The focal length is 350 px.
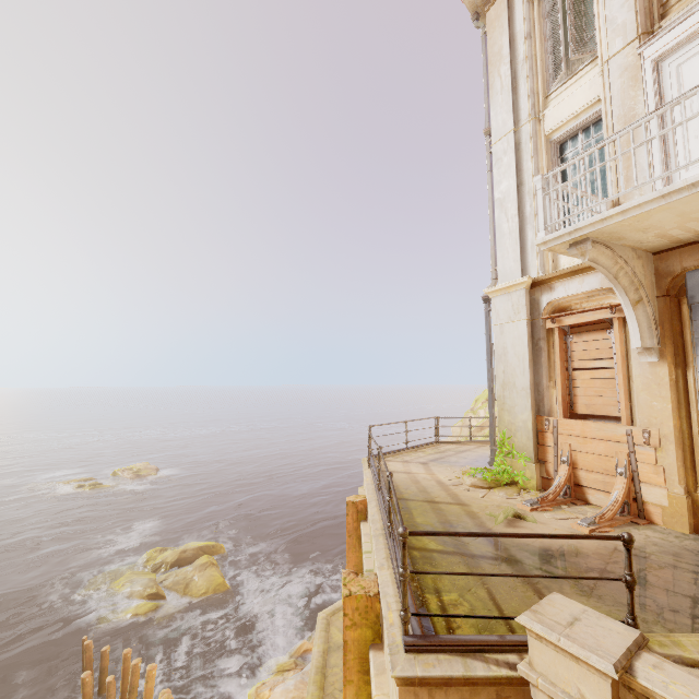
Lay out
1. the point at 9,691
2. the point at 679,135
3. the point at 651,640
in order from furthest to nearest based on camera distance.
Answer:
the point at 9,691, the point at 679,135, the point at 651,640

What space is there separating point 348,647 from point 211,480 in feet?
136

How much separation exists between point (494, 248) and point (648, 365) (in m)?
4.54

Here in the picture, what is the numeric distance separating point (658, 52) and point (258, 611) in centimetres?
2353

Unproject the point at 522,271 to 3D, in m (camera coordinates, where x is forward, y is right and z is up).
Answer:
(8.38, 4.15, 1.87)

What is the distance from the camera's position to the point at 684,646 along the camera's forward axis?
3.10m

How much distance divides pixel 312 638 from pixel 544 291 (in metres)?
15.5

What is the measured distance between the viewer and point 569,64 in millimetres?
7969

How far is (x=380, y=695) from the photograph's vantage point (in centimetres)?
365

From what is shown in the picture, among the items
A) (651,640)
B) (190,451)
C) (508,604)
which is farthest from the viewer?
(190,451)

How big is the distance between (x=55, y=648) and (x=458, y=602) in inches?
803

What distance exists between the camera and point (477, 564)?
461 cm

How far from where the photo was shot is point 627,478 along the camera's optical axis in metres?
6.15

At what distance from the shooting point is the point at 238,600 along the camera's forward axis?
18.2 metres

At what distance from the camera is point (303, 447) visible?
201ft

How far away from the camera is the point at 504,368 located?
850cm

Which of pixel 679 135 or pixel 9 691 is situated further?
pixel 9 691

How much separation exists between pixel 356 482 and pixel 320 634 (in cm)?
2933

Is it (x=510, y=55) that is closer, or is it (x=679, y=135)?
(x=679, y=135)

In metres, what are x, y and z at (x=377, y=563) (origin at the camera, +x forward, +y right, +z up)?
(4.61, 0.37, -2.81)

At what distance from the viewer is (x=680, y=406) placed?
570cm

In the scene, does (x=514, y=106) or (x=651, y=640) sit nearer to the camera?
(x=651, y=640)

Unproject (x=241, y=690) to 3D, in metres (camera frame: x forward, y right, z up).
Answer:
(12.87, -3.96, -12.57)
